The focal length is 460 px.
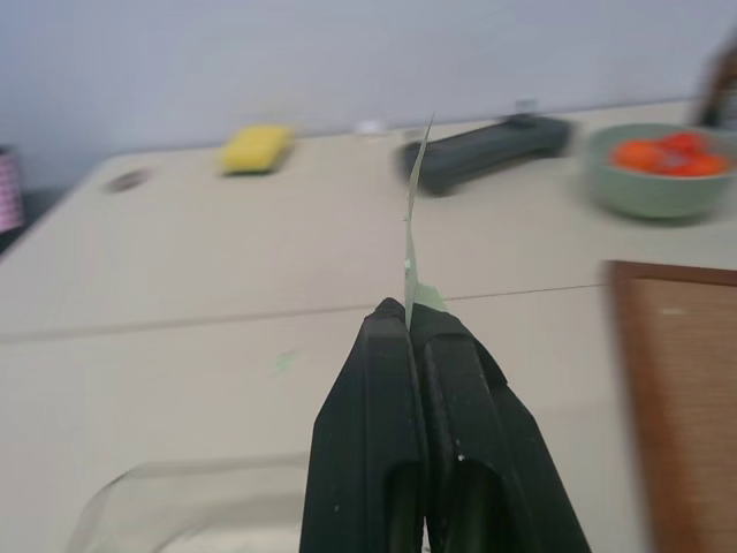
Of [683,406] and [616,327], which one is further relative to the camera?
[616,327]

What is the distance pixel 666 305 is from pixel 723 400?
0.081 metres

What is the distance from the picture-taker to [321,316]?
1.191 ft

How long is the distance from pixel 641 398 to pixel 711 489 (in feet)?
0.176

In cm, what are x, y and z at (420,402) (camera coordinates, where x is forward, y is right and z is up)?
(6.4, 0.8, -1.8)

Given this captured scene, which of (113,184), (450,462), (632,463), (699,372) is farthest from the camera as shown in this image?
(113,184)

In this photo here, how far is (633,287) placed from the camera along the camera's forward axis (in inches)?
13.02

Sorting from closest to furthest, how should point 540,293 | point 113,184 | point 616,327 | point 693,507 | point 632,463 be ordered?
point 693,507 → point 632,463 → point 616,327 → point 540,293 → point 113,184

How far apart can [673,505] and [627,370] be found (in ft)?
0.279

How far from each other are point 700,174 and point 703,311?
18.1cm

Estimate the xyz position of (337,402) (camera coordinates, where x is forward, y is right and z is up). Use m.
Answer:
(0.067, -0.004, -0.018)

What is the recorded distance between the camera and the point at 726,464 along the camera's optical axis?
0.724ft

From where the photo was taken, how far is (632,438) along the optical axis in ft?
0.797

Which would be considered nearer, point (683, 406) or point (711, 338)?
point (683, 406)

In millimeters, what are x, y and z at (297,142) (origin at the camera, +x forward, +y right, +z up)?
(690, -108, 210)

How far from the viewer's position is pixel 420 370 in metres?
0.071

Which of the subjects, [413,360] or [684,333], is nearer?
[413,360]

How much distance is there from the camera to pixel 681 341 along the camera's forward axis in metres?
0.288

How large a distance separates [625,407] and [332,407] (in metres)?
0.250

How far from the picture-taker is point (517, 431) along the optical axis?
6.3cm

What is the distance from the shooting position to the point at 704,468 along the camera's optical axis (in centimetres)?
22.0

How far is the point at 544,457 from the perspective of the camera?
0.060 metres
